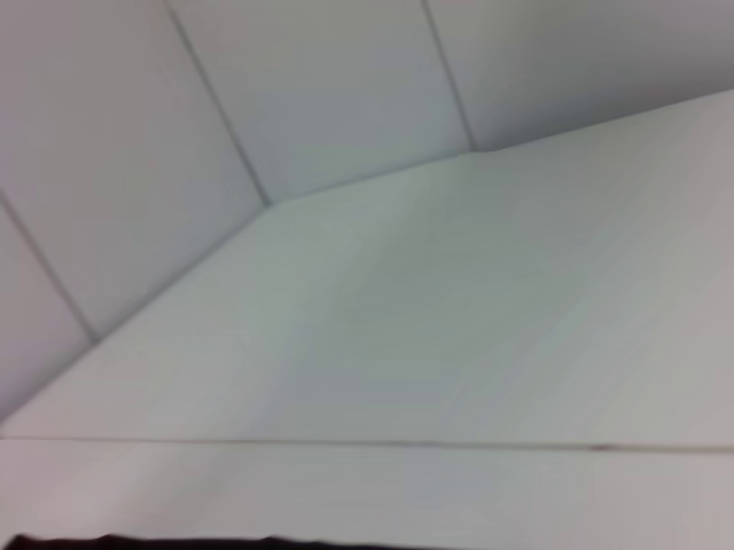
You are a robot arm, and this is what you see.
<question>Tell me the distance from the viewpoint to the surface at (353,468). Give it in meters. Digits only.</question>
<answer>0.465</answer>
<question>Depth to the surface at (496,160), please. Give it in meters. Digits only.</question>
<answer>0.929</answer>
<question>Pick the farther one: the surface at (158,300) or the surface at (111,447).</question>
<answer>surface at (158,300)</answer>
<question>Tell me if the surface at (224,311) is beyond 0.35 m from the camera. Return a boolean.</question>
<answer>true</answer>
